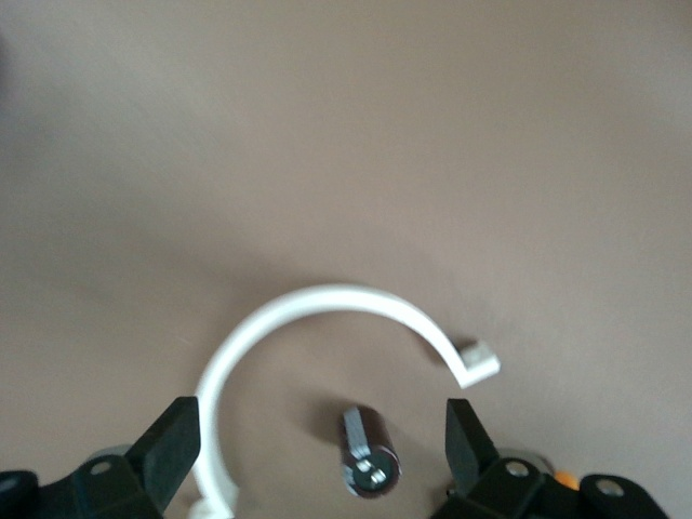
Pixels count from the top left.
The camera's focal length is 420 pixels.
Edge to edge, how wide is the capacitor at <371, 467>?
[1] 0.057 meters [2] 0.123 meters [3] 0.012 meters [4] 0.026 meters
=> [4] 0.026 meters
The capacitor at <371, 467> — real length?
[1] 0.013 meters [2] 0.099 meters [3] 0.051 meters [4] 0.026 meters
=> [3] 0.051 meters
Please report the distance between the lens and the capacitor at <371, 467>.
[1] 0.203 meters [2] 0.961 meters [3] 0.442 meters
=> [1] 0.203 meters
